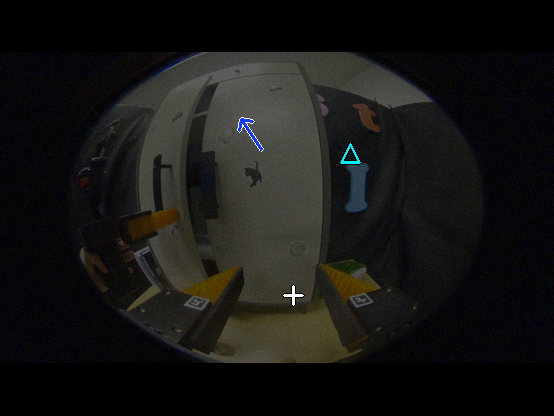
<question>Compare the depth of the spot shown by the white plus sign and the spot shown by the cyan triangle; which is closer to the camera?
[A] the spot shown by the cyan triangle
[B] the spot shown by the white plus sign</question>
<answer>B</answer>
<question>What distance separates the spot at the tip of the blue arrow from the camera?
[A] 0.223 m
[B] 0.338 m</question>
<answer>A</answer>
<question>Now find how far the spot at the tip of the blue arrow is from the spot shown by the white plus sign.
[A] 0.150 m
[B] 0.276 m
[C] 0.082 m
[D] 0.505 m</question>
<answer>D</answer>
